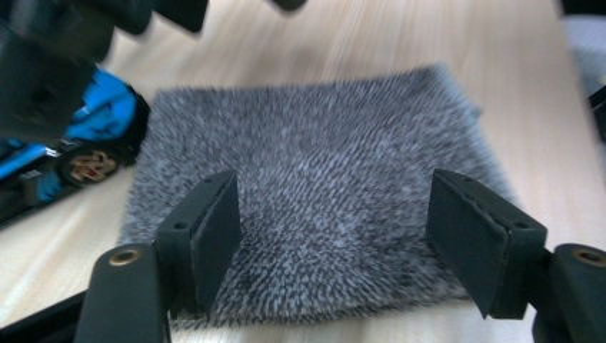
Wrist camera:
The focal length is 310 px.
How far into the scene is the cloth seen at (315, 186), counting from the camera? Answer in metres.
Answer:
0.135
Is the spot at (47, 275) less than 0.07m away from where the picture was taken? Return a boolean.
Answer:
false
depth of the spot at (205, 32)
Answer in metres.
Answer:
0.211
